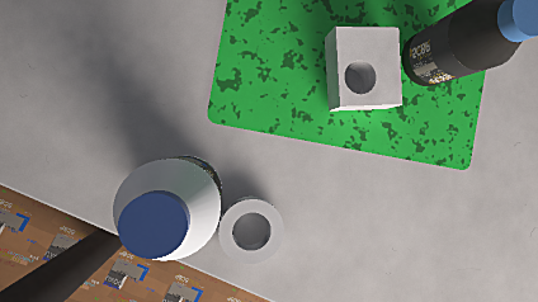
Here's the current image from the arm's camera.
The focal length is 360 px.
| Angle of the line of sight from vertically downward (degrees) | 7 deg |
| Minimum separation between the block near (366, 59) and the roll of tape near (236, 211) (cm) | 9.9 cm |
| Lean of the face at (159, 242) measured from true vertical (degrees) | 90 deg |
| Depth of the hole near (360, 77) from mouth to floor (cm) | 3.1 cm |
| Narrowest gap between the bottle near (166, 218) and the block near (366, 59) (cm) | 11.4 cm |
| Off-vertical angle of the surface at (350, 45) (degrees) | 90 deg |
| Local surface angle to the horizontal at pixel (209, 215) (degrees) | 61 deg |
